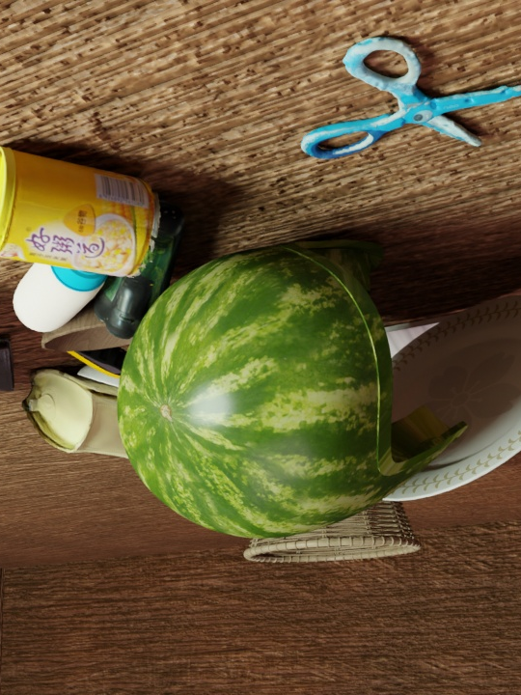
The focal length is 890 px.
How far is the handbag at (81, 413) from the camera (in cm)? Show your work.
Edges: (23, 403), (119, 433)
Physical size ≈ 11.4 cm
Apparent size = √((119 − 23)² + (433 − 403)²) = 101 px
Depth = focal length × physical size ÷ apparent size = 890 × 11.4 ÷ 101 = 100.5 cm
